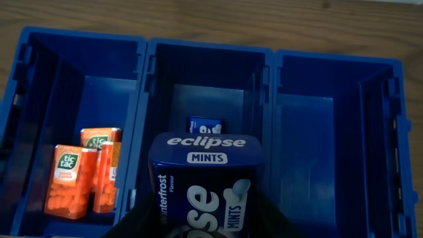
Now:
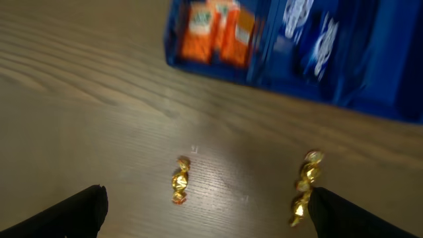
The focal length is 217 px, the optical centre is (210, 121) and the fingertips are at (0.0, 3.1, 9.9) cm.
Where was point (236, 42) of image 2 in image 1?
[110, 183]
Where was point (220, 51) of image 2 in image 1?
[95, 197]
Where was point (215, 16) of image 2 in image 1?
[84, 157]
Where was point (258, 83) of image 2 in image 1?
out of view
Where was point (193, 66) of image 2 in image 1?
[57, 226]
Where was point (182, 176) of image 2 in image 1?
out of view
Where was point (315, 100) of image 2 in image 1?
out of view
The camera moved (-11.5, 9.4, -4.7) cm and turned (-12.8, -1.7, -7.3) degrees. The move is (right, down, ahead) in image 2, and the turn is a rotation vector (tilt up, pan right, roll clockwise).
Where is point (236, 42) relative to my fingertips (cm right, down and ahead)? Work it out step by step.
Same point in image 1: (110, 183)
Lens distortion: small
Without the rotation = (110, 183) rotated by (12.8, 1.7, 7.3) degrees = (117, 121)
Shift in x = 117 - 236 = -119 px
Pixels from centre = 117 - 210 = -93 px
Depth = (focal length * move right - pixels from centre * move ahead) / shift = (217 * (-11.5) - (-93) * (-4.7)) / (-119) = (-2495.5 - 437.1) / (-119) = -2932.6 / (-119) = 24.6 cm
Right of the camera = (x - centre x) * depth / focal length = (236 - 210) * 24.6 / 217 = 2.9 cm
Down from the camera = (y - centre y) * depth / focal length = (42 - 121) * 24.6 / 217 = -9.0 cm
From the fingertips = (right, down, depth) - fingertips = (2.9, -9.0, 24.6) - (0.0, 3.1, 9.9) = (2.9, -12.1, 14.7) cm
Is that point where the fingertips would close? no
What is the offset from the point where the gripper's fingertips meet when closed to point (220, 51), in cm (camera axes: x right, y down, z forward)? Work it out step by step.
Same point in image 1: (95, 197)
Lens distortion: small
Without the rotation = (95, 197) rotated by (12.8, 1.7, 7.3) degrees = (103, 131)
Shift in x = 103 - 220 = -117 px
Pixels from centre = 103 - 210 = -107 px
Depth = (focal length * move right - pixels from centre * move ahead) / shift = (217 * (-11.5) - (-107) * (-4.7)) / (-117) = (-2495.5 - 502.9) / (-117) = -2998.4 / (-117) = 25.6 cm
Right of the camera = (x - centre x) * depth / focal length = (220 - 210) * 25.6 / 217 = 1.2 cm
Down from the camera = (y - centre y) * depth / focal length = (51 - 121) * 25.6 / 217 = -8.3 cm
From the fingertips = (right, down, depth) - fingertips = (1.2, -8.3, 25.6) - (0.0, 3.1, 9.9) = (1.2, -11.4, 15.7) cm
Is that point where the fingertips would close? no
